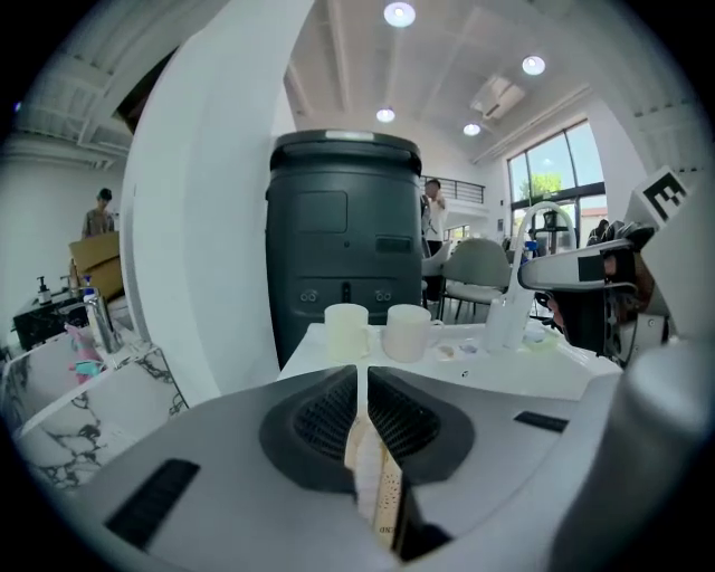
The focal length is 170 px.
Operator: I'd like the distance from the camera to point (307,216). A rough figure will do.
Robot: Roughly 0.46 m from the viewpoint.
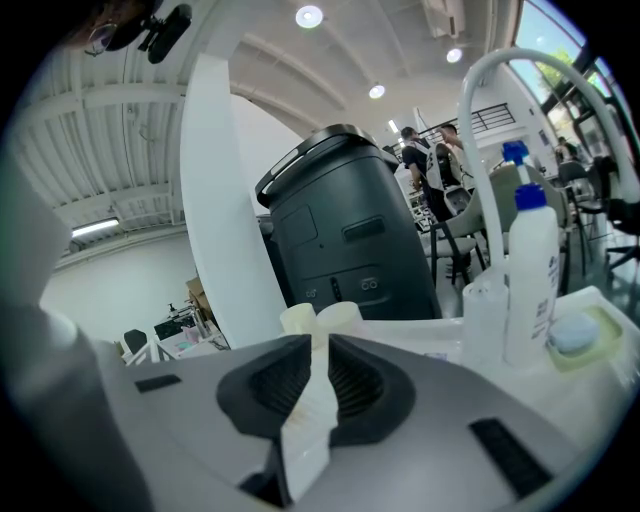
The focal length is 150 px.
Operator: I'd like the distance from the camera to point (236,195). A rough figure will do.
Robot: Roughly 0.52 m from the viewpoint.
